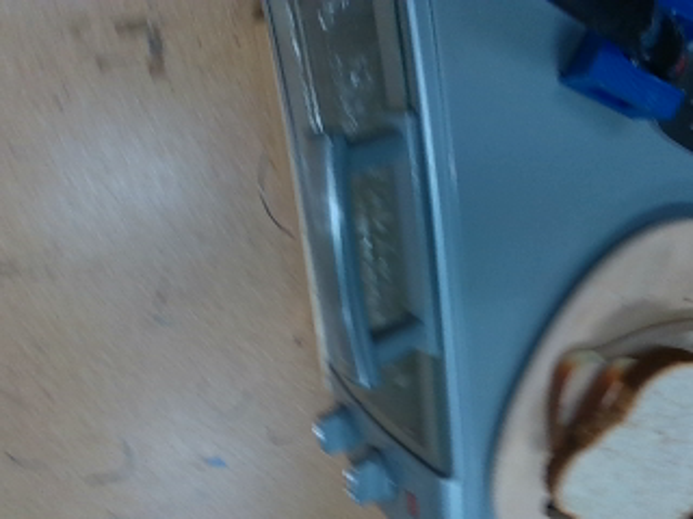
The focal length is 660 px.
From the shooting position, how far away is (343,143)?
0.282 m

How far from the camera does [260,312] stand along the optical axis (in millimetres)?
572

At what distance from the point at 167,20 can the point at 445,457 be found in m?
0.356

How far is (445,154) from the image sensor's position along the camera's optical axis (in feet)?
1.001

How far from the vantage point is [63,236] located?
1.670 ft

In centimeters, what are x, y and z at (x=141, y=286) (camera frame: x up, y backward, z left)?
(-2.4, -53.7, 17.4)

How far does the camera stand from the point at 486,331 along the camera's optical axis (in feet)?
1.122

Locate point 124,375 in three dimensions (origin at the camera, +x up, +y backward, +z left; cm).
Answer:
(-9.9, -55.7, 19.4)

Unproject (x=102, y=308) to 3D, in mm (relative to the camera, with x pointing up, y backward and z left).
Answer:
(-41, -534, 204)

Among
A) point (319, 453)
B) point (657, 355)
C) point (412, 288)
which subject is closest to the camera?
point (657, 355)

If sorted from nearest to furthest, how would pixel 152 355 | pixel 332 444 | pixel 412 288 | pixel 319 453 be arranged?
pixel 412 288
pixel 332 444
pixel 152 355
pixel 319 453

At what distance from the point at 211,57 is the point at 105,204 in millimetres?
138

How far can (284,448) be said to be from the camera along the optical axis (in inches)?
24.58

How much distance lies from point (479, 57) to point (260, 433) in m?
0.429

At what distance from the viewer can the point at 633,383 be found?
0.302m

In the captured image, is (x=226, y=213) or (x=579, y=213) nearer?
(x=579, y=213)

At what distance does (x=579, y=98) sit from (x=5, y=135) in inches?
15.40

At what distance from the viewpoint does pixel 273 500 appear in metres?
0.640

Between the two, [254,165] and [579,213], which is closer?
[579,213]

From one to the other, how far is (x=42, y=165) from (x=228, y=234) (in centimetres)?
14.5

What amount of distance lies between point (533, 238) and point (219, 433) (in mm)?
381

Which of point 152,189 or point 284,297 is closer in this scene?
point 152,189

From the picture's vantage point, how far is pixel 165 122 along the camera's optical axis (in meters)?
0.502
